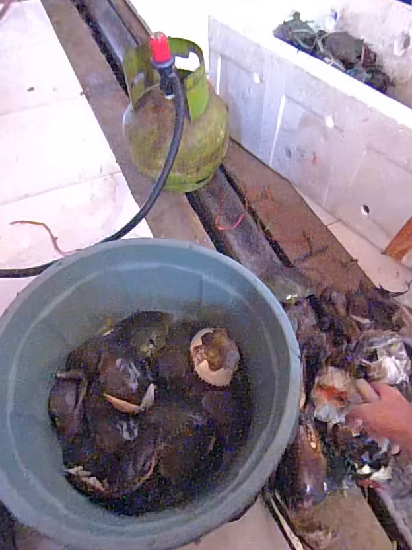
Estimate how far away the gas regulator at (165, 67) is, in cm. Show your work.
Opposite edges: (154, 33), (173, 98)
Physical size ≈ 14.1 cm
Apparent size = sqrt((173 - 154)^2 + (98 - 33)^2) = 68 px
Focal length ≈ 380 px
Distance from the camera = focal length * physical size / apparent size = 380 * 14.1 / 68 = 78.8 cm
